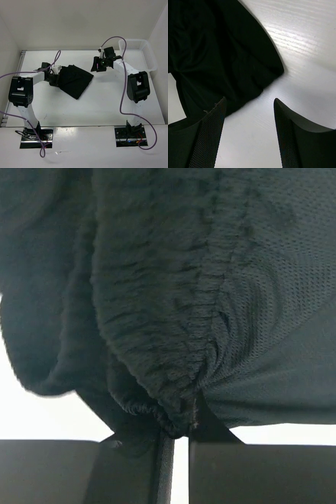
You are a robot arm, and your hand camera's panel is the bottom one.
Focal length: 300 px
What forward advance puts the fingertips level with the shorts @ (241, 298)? The shorts @ (241, 298) is 0.017 m ahead.
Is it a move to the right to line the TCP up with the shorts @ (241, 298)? Yes
